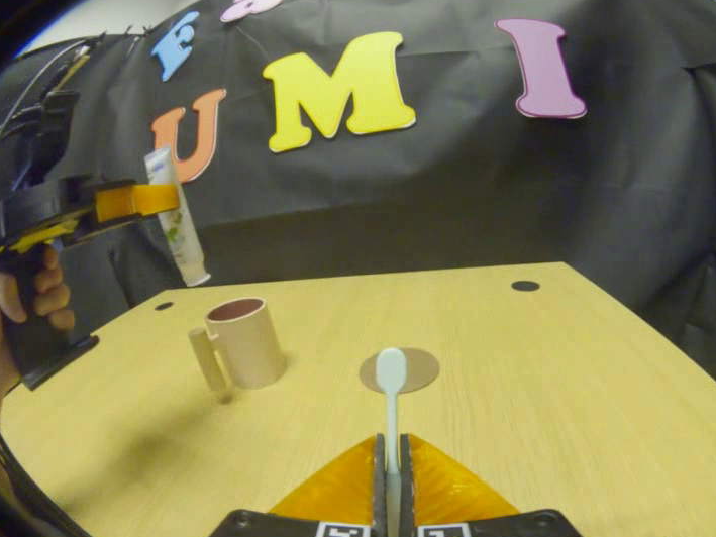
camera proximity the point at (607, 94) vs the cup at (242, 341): cup at (242, 341)
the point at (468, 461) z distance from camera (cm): 19.5
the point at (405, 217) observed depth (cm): 68.6
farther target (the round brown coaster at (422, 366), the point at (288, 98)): point at (288, 98)
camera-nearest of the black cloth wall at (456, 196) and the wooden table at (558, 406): wooden table
